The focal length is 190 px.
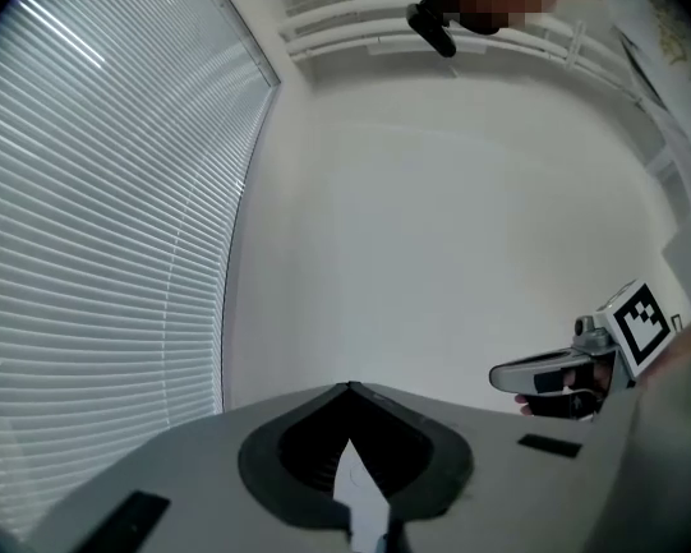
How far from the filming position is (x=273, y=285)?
0.724m

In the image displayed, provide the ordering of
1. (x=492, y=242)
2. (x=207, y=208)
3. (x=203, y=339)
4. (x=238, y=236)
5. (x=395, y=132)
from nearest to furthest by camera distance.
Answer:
(x=203, y=339), (x=207, y=208), (x=238, y=236), (x=492, y=242), (x=395, y=132)

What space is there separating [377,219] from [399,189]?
0.539 ft

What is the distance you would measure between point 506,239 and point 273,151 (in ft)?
3.293

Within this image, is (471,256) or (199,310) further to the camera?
(471,256)

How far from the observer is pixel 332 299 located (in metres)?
0.698

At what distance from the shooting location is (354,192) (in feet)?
2.576

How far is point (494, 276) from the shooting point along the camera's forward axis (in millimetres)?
581

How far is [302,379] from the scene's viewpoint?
645 millimetres

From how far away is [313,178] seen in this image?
85.8 centimetres

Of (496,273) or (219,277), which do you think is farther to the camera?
(496,273)

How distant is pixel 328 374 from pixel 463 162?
3.387 ft

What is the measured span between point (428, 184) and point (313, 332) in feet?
2.446

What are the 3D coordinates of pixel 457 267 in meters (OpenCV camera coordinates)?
(0.393, -0.036, 0.623)

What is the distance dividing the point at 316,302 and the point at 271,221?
38.6 cm

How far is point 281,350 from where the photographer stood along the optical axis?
68.2cm

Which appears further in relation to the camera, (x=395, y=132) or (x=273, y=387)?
(x=395, y=132)

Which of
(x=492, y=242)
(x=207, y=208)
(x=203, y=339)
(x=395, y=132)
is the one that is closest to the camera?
(x=203, y=339)

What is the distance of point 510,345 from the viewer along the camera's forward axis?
510 mm

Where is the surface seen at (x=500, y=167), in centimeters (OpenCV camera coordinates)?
(67.6, -49.1, 66.5)

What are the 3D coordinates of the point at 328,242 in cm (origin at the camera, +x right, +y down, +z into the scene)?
(-6.5, -13.7, 75.6)

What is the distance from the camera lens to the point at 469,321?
56.9 centimetres

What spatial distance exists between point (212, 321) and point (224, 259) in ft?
0.593
